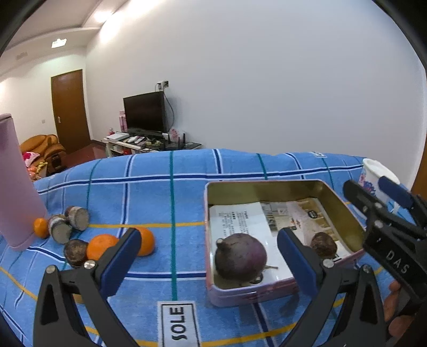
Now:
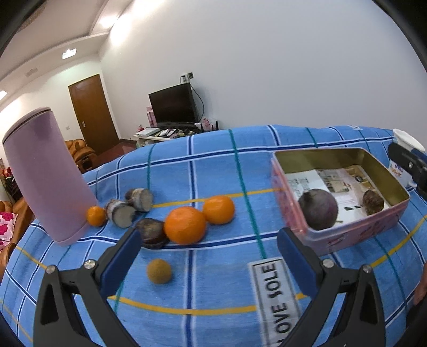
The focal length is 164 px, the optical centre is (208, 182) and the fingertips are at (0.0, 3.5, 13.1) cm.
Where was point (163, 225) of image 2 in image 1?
[86, 250]
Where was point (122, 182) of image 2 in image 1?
[66, 196]
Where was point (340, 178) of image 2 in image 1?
[289, 213]
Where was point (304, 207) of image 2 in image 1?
[218, 257]
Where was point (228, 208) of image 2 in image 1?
[148, 241]
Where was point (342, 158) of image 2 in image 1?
[297, 189]
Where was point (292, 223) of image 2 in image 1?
[206, 270]
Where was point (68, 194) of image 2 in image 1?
[20, 204]
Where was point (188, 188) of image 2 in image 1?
[121, 212]
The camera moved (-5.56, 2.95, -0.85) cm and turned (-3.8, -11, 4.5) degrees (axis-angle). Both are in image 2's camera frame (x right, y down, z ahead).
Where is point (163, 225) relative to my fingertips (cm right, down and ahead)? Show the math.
Match in image 1: (86, 250)
Lens distortion: too large to triangulate
Estimated depth ≈ 18.6 cm
Right of the camera ≈ -5.4 cm
Down from the camera ≈ 5.1 cm
Offset = (right, down, depth) - fingertips = (-5.4, 5.1, 18.6) - (0.0, 3.5, 13.1) = (-5.4, 1.6, 5.5) cm
If I closed now, would that point be between the fingertips? no
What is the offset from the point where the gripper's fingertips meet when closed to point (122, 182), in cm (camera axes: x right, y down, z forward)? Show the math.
Match in image 1: (66, 196)
Lens distortion: too large to triangulate
Estimated depth ≈ 28.5 cm
Right of the camera ≈ -16.8 cm
Down from the camera ≈ 0.0 cm
Offset = (right, down, depth) - fingertips = (-16.8, 0.0, 28.5) - (0.0, 3.5, 13.1) = (-16.8, -3.5, 15.4) cm
If I closed now, would that point be between the fingertips? no
